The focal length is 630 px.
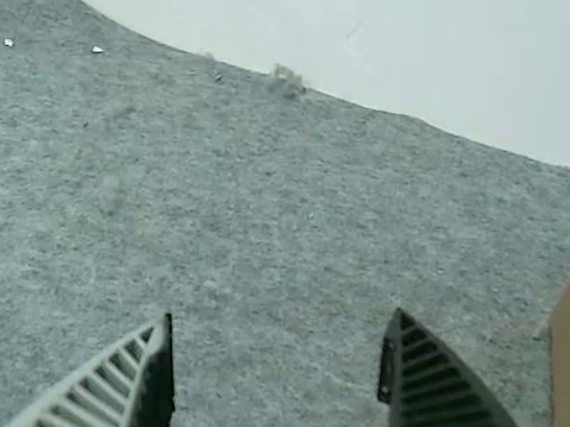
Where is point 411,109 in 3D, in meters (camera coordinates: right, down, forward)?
(0.081, -0.067, 0.413)

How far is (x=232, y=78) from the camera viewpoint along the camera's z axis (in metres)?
0.419

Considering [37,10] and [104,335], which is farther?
[37,10]

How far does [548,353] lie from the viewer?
0.901ft

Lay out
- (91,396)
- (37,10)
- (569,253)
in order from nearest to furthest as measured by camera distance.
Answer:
(91,396) < (569,253) < (37,10)

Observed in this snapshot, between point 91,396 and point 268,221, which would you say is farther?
point 268,221

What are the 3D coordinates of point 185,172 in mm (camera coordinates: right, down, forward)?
(-53, -22, 332)

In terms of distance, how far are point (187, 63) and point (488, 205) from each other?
0.216 meters

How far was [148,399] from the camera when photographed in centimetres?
10.6

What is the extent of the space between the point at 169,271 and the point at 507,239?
171 millimetres

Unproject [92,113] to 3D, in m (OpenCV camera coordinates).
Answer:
(-0.112, -0.058, 0.363)

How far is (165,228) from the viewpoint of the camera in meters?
0.297

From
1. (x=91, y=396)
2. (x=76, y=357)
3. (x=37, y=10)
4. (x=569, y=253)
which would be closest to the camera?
(x=91, y=396)

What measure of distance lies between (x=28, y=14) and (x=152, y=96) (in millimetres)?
136

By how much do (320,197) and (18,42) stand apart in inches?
9.27

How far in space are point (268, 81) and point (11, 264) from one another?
21.9 cm

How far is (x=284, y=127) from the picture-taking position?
37.9 cm

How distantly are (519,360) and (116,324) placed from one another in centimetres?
16.6

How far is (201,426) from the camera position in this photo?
8.73 inches

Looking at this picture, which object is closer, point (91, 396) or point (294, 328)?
point (91, 396)

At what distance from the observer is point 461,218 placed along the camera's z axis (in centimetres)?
33.5

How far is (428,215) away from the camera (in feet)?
1.093

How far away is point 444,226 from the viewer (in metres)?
0.328
